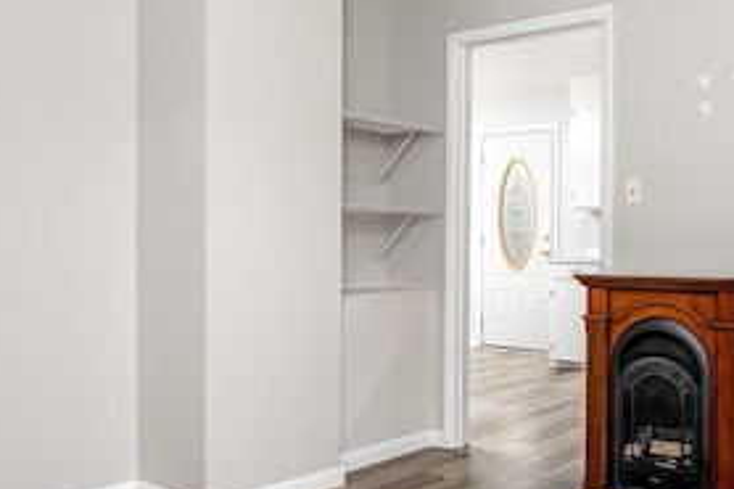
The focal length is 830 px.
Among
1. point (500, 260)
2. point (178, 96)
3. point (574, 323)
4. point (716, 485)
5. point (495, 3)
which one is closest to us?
point (716, 485)

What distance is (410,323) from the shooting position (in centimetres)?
431

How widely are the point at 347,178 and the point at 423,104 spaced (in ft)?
1.85

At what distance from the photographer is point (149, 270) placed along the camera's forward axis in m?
3.50

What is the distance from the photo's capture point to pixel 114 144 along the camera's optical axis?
350 cm

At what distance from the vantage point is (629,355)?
3142 mm

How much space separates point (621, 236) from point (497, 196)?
4847mm

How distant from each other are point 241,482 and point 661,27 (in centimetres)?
251

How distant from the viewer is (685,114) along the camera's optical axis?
3289mm

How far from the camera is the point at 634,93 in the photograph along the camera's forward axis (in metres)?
3.46

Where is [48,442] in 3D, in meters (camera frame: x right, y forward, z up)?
(-1.15, 3.34, -0.74)

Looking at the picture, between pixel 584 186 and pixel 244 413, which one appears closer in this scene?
pixel 244 413

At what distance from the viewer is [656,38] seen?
11.1ft

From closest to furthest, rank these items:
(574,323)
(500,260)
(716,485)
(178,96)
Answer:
(716,485)
(178,96)
(574,323)
(500,260)

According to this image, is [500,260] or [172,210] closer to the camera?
[172,210]

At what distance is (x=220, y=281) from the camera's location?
326 centimetres

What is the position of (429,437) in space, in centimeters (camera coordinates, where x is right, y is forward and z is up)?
(34, 438, -101)

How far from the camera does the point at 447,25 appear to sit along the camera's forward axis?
169 inches

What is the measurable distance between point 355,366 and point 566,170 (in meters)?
4.33

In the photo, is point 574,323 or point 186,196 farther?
point 574,323

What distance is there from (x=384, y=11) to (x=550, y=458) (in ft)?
8.28

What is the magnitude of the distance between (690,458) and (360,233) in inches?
83.6

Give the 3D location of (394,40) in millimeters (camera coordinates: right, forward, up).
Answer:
(171, 4593, 1114)
